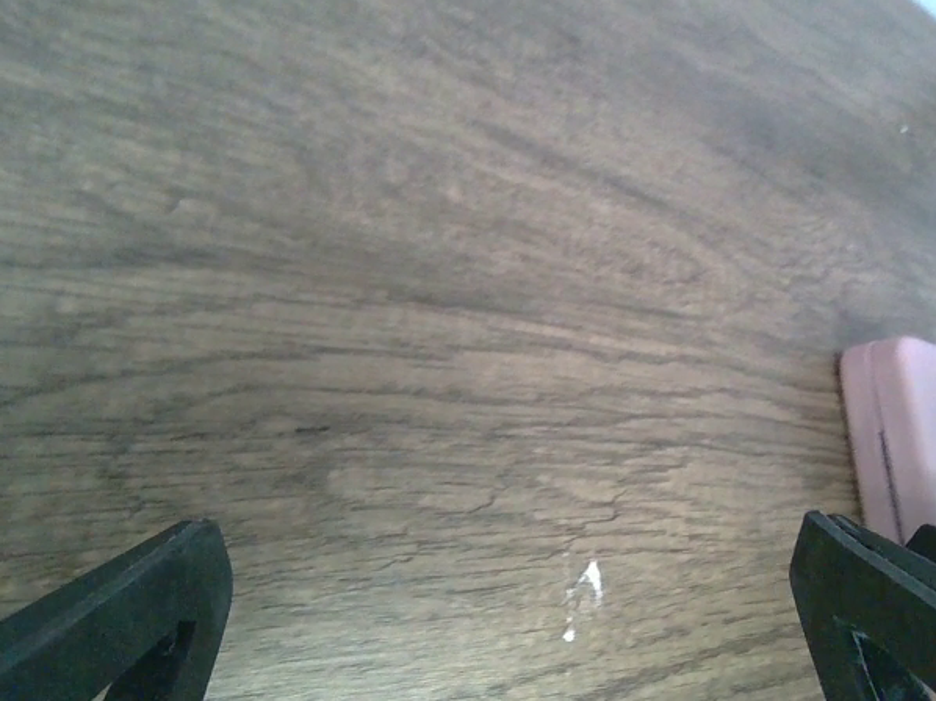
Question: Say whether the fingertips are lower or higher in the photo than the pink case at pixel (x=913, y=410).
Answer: lower

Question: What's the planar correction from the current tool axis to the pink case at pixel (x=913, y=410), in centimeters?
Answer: right by 17.0 centimeters, down by 6.6 centimeters

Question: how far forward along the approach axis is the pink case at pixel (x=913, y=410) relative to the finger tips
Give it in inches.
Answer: roughly 5.7 inches

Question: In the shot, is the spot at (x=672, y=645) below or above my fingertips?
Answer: below

